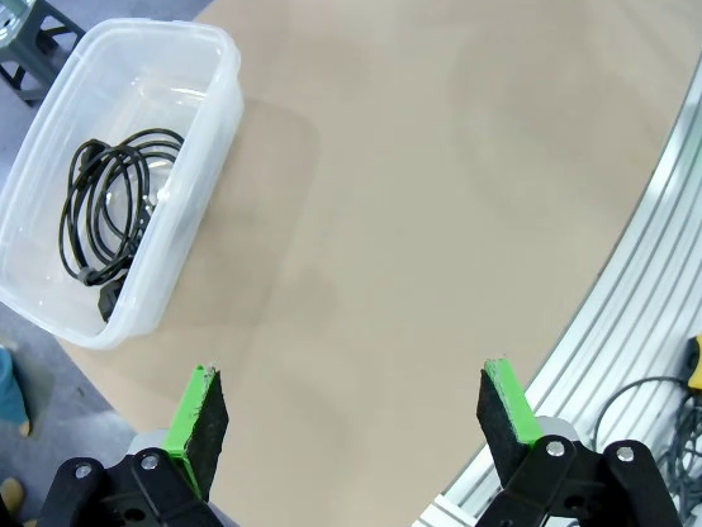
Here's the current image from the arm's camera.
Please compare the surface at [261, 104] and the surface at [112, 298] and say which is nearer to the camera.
the surface at [112, 298]

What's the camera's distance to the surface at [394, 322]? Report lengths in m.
approx. 0.453 m

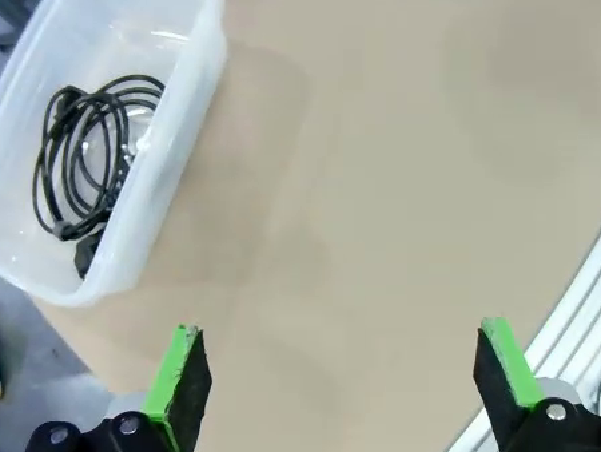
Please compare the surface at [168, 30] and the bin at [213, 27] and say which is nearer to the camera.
the bin at [213, 27]

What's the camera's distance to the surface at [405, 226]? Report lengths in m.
approx. 0.454 m

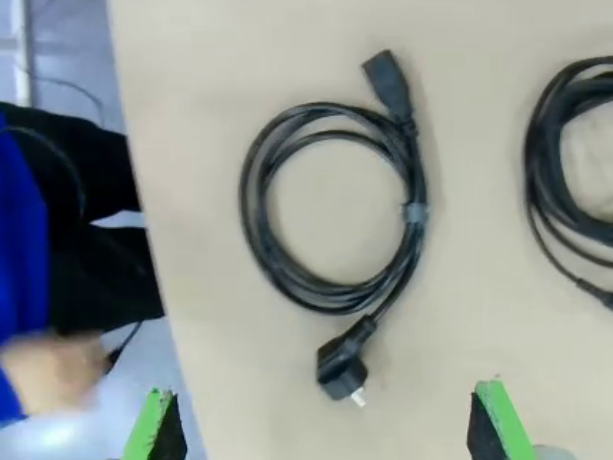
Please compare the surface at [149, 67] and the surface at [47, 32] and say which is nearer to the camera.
the surface at [149, 67]

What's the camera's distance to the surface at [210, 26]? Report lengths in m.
approx. 0.400 m

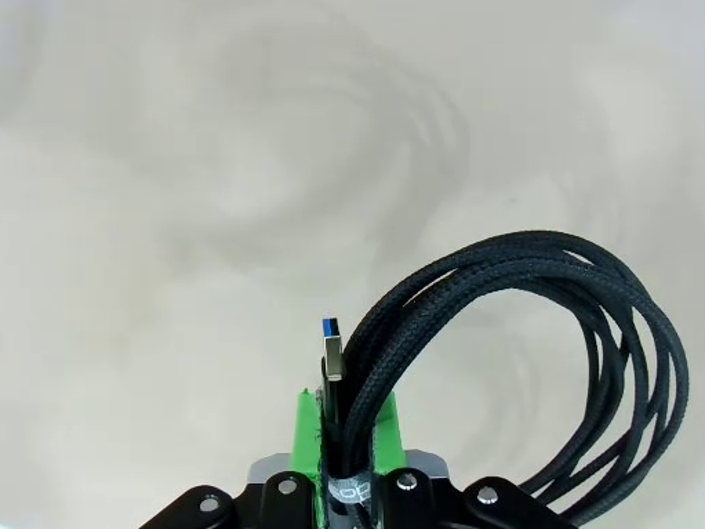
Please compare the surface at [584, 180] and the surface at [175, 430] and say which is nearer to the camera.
the surface at [584, 180]

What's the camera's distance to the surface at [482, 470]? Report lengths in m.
approx. 0.299 m

